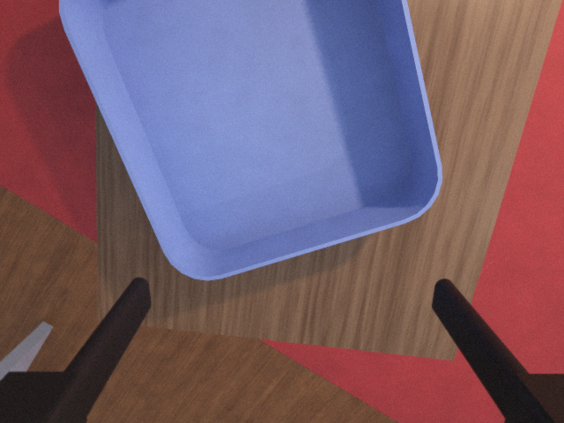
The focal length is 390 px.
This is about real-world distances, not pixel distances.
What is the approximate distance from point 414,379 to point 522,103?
0.317 metres

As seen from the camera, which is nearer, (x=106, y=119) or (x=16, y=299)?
(x=106, y=119)

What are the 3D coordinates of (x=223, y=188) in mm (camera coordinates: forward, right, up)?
(382, -58, 23)

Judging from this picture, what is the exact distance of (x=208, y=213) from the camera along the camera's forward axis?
389 mm

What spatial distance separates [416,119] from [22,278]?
1361 millimetres

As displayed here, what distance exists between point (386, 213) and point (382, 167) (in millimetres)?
51

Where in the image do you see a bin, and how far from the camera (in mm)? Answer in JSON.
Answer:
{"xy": [261, 121], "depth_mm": 363}

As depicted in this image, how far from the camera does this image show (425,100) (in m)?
0.298

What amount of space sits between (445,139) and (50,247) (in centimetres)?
124.3

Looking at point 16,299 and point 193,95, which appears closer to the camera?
point 193,95

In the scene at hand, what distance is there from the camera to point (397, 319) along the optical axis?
42.7 centimetres

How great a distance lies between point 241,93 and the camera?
0.356m

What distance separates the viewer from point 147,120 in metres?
0.363

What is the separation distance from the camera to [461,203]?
1.275ft

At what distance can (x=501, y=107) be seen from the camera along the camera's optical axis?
36.2 centimetres

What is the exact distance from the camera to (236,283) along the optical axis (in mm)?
415

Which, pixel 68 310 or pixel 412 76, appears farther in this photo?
pixel 68 310

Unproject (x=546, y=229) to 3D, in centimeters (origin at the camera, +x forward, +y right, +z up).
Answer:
(39.7, 27.2, -1.9)
